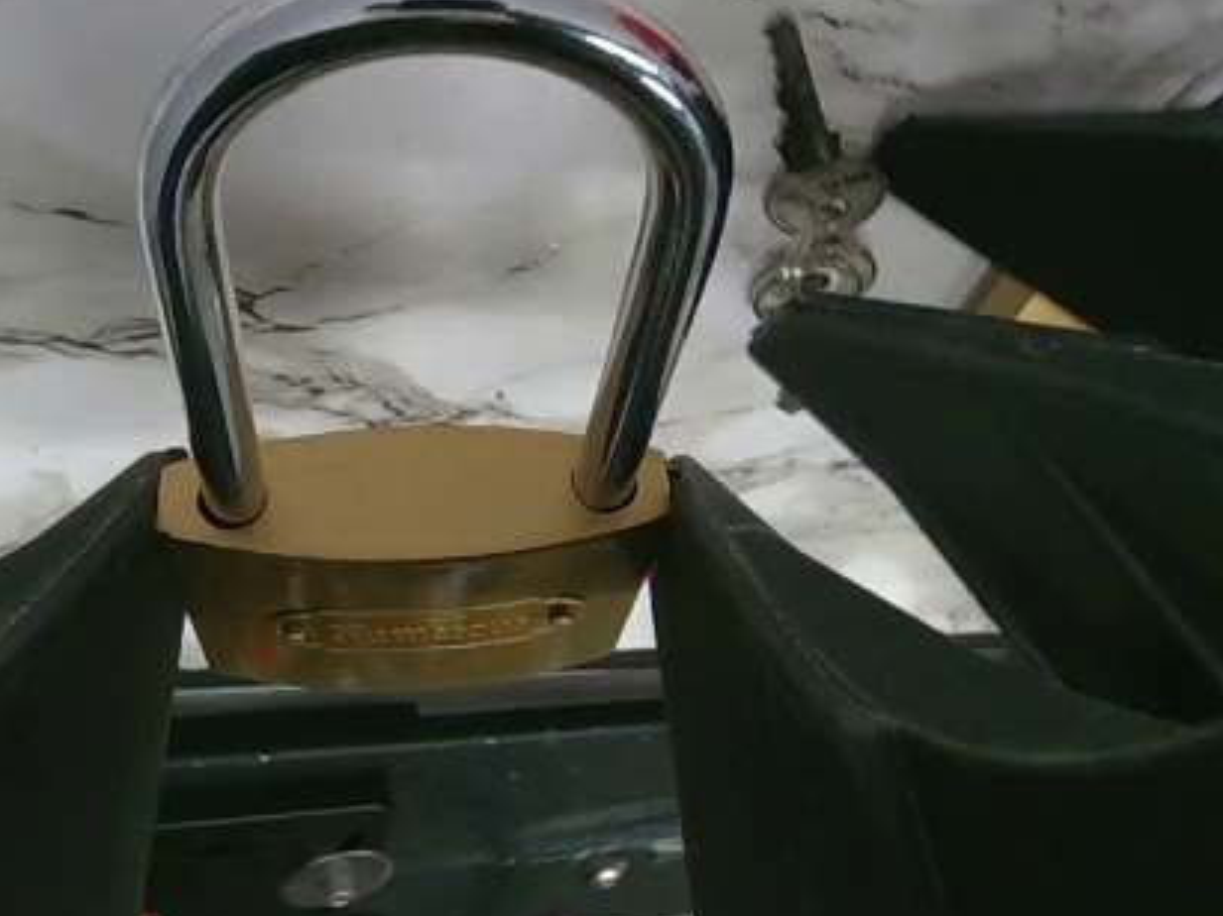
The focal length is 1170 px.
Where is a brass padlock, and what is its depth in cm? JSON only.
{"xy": [418, 554], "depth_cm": 12.4}
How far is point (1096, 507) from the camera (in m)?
0.141
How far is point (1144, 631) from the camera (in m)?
0.147
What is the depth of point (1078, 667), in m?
0.158
